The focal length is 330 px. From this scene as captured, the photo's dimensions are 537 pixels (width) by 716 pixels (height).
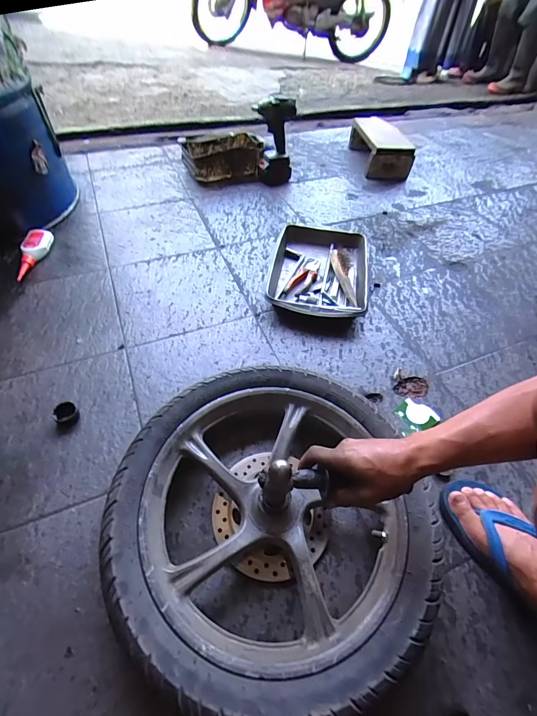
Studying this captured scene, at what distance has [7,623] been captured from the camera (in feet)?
1.430

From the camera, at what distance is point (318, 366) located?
713 mm

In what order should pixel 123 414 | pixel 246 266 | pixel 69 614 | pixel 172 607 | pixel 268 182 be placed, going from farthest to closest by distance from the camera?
pixel 268 182, pixel 246 266, pixel 123 414, pixel 69 614, pixel 172 607

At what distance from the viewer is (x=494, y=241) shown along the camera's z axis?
3.313 ft

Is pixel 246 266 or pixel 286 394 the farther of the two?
pixel 246 266

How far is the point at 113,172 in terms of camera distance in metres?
1.219

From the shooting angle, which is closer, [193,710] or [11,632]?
[193,710]

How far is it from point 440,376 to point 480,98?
2.342 meters

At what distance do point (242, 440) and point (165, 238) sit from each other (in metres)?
0.656

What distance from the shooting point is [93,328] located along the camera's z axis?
752 mm

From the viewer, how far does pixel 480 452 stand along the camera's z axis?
0.370m

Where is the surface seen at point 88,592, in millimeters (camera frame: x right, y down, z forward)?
(-248, 323, 461)

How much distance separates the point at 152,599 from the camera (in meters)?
0.398

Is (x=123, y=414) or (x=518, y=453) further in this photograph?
(x=123, y=414)

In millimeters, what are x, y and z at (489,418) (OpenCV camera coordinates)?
(245, 68, 371)

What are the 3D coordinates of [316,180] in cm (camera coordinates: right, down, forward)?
(17.7, -64.6, 121.9)

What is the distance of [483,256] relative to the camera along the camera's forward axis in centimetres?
96.5

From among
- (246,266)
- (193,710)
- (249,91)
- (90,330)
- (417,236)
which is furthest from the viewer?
(249,91)

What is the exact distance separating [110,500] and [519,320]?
0.946 m

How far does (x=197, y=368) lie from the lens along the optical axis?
69.3 cm

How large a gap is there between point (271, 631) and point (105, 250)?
3.071 ft

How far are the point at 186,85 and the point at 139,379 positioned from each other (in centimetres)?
225.2

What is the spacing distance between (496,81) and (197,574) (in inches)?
115.13
